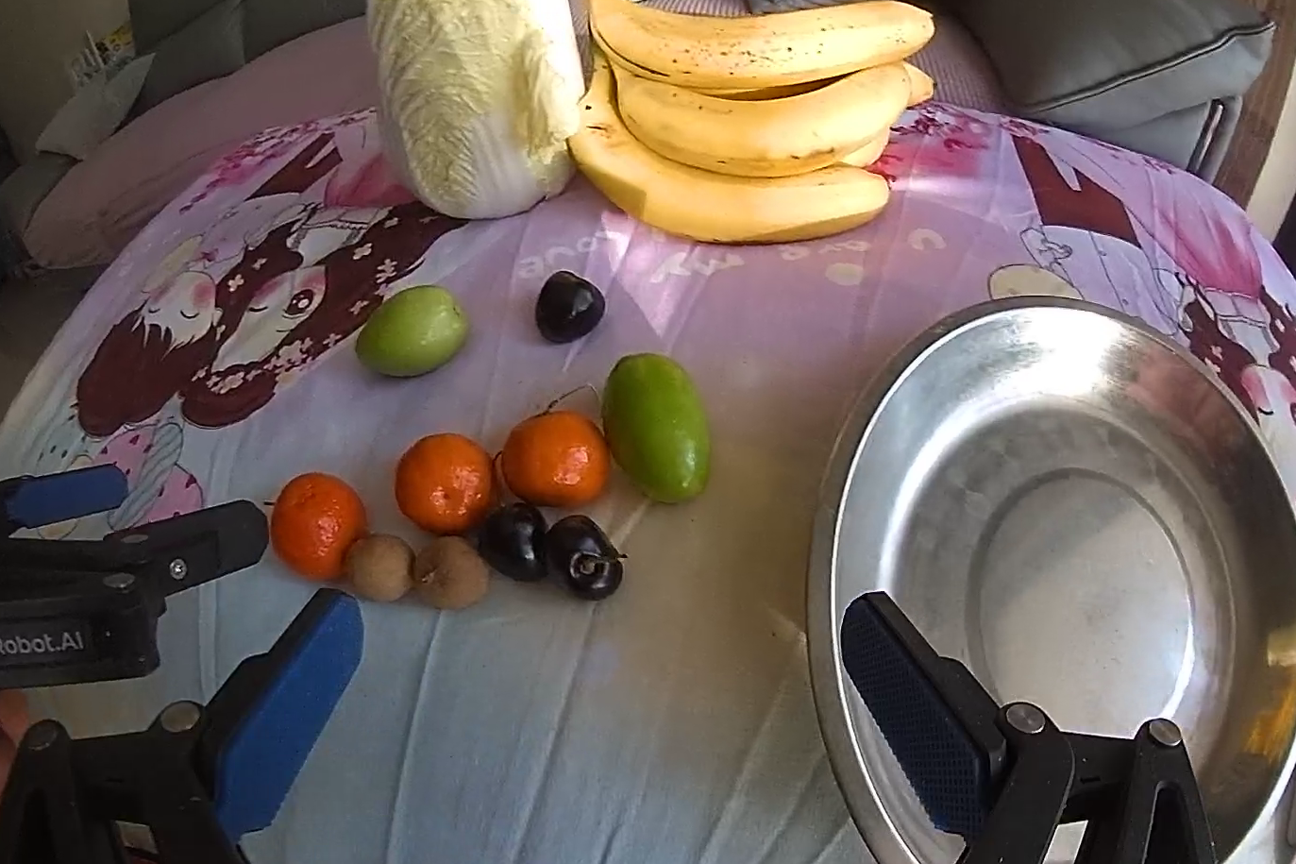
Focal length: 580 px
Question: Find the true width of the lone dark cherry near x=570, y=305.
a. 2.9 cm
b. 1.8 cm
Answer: a

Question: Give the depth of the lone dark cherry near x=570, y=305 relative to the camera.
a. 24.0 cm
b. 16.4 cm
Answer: a

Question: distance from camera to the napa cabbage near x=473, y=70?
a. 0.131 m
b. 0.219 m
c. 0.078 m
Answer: b

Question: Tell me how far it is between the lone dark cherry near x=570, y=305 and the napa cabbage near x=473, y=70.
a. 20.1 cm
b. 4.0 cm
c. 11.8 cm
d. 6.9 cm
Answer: c

